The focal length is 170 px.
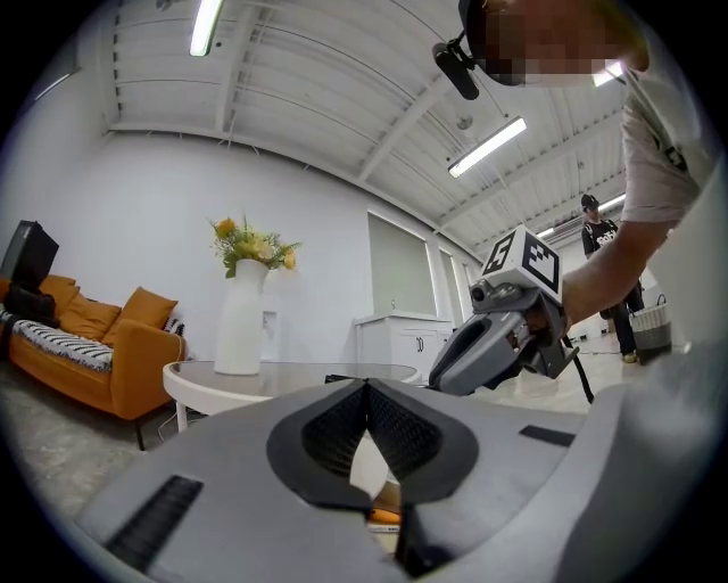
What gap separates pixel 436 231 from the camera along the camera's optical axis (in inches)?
131.75

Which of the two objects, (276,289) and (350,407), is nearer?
(350,407)

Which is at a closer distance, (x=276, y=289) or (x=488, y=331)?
(x=488, y=331)

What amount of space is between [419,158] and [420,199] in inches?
31.94

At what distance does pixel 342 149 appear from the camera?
1.913 metres

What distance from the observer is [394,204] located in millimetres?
2637

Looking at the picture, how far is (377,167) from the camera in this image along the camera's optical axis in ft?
7.243

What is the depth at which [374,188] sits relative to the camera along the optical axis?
232.9 cm

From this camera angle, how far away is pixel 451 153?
1913 millimetres

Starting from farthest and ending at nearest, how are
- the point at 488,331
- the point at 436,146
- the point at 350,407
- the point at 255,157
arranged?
1. the point at 436,146
2. the point at 255,157
3. the point at 488,331
4. the point at 350,407

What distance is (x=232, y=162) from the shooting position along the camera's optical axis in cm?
140.6

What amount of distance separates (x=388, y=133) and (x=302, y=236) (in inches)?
65.54

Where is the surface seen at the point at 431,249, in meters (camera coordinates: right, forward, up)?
(1.329, 3.228, 0.831)

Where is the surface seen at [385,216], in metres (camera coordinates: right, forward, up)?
(0.335, 2.680, 1.232)

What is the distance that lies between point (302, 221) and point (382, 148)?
1.357m

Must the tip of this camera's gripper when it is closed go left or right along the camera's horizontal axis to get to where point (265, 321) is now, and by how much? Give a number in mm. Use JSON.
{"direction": "left", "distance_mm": 629}

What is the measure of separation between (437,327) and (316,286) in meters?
1.270

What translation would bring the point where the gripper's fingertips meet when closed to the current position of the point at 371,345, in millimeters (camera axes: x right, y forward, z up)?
(51, 1354, -418)

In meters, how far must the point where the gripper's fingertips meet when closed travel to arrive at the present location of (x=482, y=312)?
0.162

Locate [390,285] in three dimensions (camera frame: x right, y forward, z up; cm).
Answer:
(35.6, 231.8, 8.9)

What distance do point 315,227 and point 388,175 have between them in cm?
150.3

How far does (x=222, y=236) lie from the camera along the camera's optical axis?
0.311m

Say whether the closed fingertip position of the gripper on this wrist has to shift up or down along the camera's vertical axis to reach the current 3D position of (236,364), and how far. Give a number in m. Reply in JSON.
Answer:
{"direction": "down", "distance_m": 0.085}

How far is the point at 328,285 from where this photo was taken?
1.675 m

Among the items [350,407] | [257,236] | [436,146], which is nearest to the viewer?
[350,407]

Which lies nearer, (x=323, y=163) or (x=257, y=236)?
(x=257, y=236)

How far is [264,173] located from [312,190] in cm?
61.4
